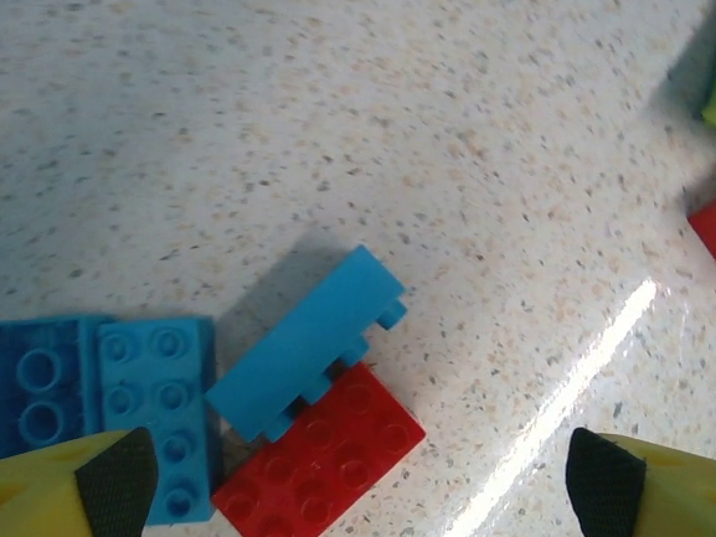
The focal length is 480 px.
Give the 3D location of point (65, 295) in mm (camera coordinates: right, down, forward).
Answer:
(-104, 10, 169)

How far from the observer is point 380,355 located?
0.169 m

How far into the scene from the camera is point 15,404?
146 millimetres

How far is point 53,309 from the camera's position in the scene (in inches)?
6.64

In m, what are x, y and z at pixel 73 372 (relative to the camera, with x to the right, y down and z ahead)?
(-0.088, 0.032, 0.147)

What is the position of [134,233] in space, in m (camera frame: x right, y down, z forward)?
(-0.080, -0.012, 0.171)

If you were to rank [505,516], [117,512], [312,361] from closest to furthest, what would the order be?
[117,512] < [312,361] < [505,516]

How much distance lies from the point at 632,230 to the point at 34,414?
20.8 cm

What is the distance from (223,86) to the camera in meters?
0.176

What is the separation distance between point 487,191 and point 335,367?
0.271 ft

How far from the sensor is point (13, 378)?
147 millimetres

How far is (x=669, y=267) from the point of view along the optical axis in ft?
0.567

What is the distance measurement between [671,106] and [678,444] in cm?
12.2

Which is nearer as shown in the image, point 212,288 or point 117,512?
point 117,512

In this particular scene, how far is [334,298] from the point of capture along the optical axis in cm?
13.9

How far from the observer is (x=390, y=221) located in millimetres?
173

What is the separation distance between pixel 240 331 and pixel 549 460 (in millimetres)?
117

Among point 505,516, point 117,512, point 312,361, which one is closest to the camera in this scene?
point 117,512

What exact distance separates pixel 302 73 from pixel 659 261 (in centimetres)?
14.6

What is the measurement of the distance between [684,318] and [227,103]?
0.181 meters

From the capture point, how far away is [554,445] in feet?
0.549

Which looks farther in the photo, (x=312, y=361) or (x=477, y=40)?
(x=477, y=40)
